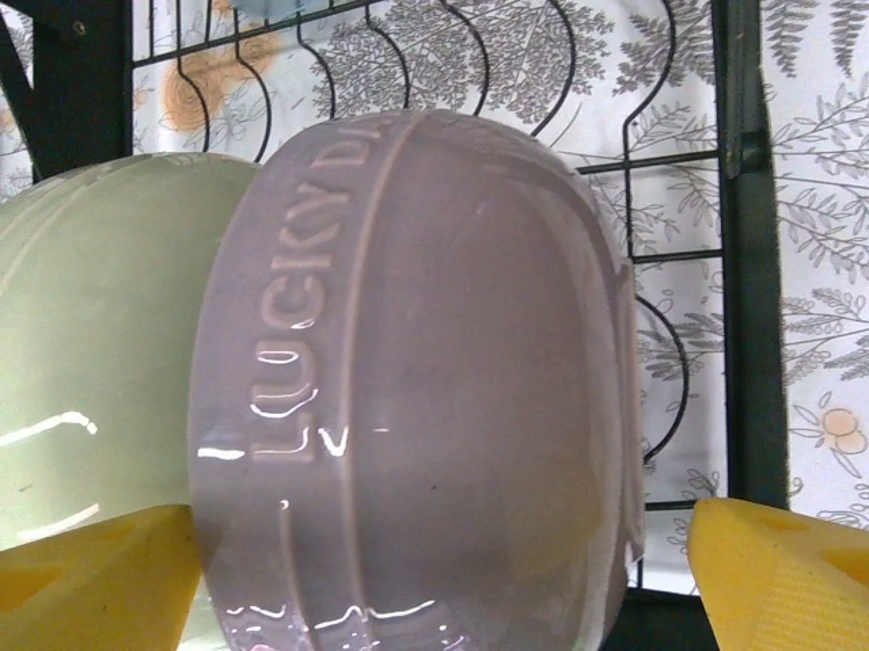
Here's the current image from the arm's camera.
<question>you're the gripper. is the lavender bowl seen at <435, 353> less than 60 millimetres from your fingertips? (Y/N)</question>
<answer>Y</answer>
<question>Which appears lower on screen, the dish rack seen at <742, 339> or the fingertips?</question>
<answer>the fingertips</answer>
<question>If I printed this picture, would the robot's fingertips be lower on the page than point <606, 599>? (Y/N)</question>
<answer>N</answer>
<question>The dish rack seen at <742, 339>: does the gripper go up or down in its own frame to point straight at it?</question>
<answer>down</answer>
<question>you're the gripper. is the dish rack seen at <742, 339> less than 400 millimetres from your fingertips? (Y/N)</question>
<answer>Y</answer>
